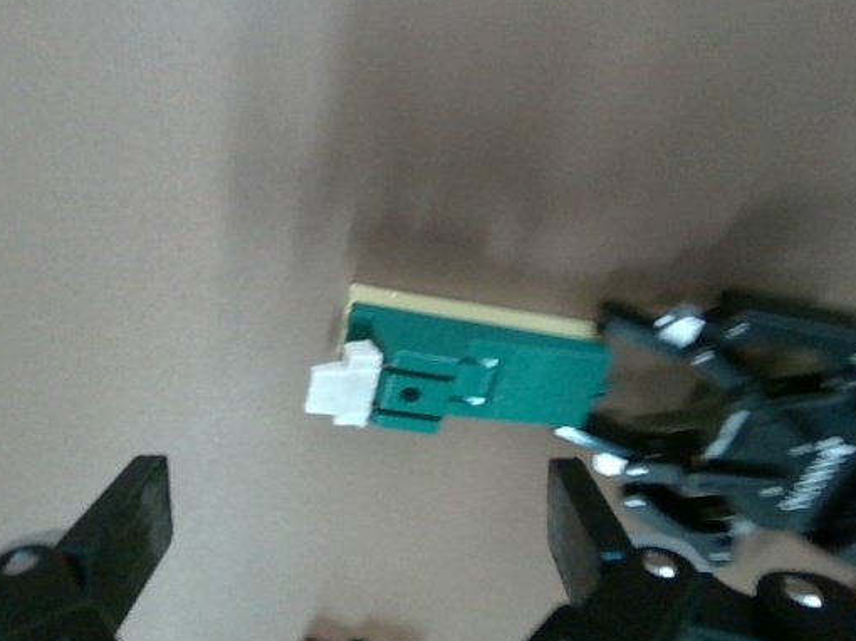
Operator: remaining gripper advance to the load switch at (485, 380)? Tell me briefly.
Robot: About 120 mm.
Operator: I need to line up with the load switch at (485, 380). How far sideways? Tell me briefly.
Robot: It comes to 55 mm to the right.
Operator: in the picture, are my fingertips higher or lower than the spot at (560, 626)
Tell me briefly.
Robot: In the picture, the fingertips appear higher than the spot at (560, 626).
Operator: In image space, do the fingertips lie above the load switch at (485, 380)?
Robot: No.
